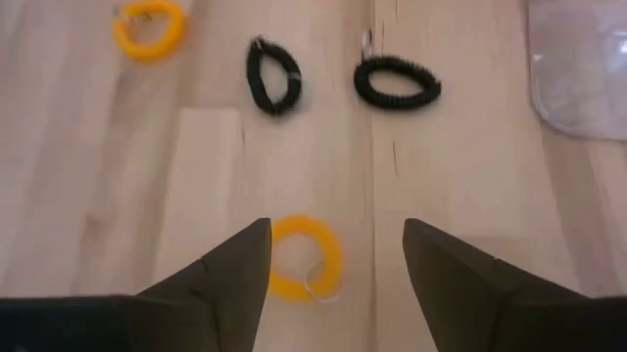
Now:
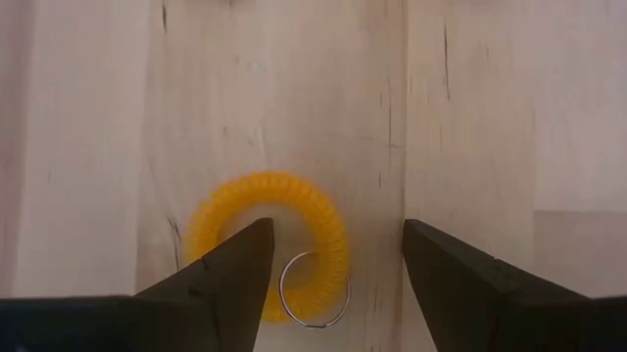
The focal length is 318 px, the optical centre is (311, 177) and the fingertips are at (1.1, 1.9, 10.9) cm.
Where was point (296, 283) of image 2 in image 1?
[312, 279]
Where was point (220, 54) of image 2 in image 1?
[272, 154]
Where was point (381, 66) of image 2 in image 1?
[359, 161]
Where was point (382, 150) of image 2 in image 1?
[361, 206]
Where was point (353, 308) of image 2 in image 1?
[346, 291]
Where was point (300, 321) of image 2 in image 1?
[316, 296]
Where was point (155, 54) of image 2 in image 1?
[239, 156]
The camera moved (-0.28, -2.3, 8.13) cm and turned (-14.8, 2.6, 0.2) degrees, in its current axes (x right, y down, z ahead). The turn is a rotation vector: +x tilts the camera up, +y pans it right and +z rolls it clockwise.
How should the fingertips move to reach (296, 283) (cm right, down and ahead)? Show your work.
In image 1: (312, 279)
Lens distortion: small
Corrected for the turn = (312, 279) rotated by (14.8, -2.6, -0.2) degrees = (298, 194)
Parallax in y = 194 - 283 = -89 px
Pixels from centre = 194 - 177 = 17 px
Depth = (focal length * move down - pixels from centre * move ahead) / parallax = (318 * (-2.3) - 17 * 8.13) / (-89) = (-731.4 - 138.21) / (-89) = -869.61 / (-89) = 9.8 cm
Right of the camera = (x - centre x) * depth / focal length = (296 - 311) * 9.8 / 318 = -0.5 cm
Down from the camera = (y - centre y) * depth / focal length = (283 - 177) * 9.8 / 318 = 3.3 cm
Offset = (right, down, depth) - fingertips = (-0.5, 3.3, 9.8) - (1.1, 1.9, 10.9) = (-1.6, 1.4, -1.1) cm
Between the fingers? yes
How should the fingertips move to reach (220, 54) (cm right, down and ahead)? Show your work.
In image 1: (272, 154)
Lens distortion: small
Corrected for the turn = (272, 154) rotated by (14.8, -2.6, -0.2) degrees = (254, 68)
Parallax in x = 254 - 220 = 34 px
Pixels from centre = 254 - 311 = -57 px
Depth = (focal length * move right - pixels from centre * move ahead) / parallax = (318 * (-0.28) - (-57) * 8.13) / 34 = (-89.04 - (-463.41)) / 34 = 374.37 / 34 = 11.0 cm
Right of the camera = (x - centre x) * depth / focal length = (220 - 311) * 11.0 / 318 = -3.1 cm
Down from the camera = (y - centre y) * depth / focal length = (54 - 177) * 11.0 / 318 = -4.3 cm
Offset = (right, down, depth) - fingertips = (-3.1, -4.3, 11.0) - (1.1, 1.9, 10.9) = (-4.2, -6.2, 0.1) cm
Between the fingers? no
